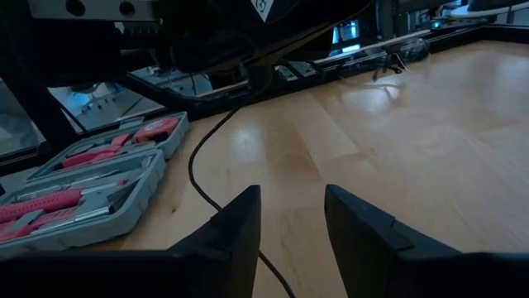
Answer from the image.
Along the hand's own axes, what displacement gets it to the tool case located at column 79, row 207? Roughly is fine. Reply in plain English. The fingertips will meet the tool case located at column 79, row 207 after a gripper-frame move of 0.19 meters left, 0.08 meters down and 0.12 meters forward.
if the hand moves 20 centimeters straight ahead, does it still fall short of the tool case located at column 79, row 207 no
